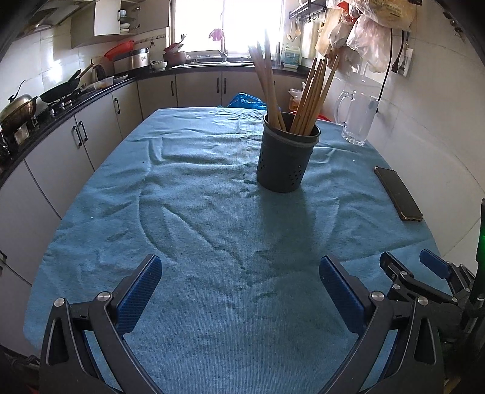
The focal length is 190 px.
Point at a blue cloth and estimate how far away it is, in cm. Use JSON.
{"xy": [241, 315], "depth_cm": 15.9}
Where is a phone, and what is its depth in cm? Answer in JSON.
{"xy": [394, 193], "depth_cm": 30.1}
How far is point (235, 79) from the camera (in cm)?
119.3
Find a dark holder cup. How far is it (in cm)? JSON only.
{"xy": [285, 153], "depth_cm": 23.4}
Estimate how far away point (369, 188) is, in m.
0.314
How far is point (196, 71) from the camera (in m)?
1.139
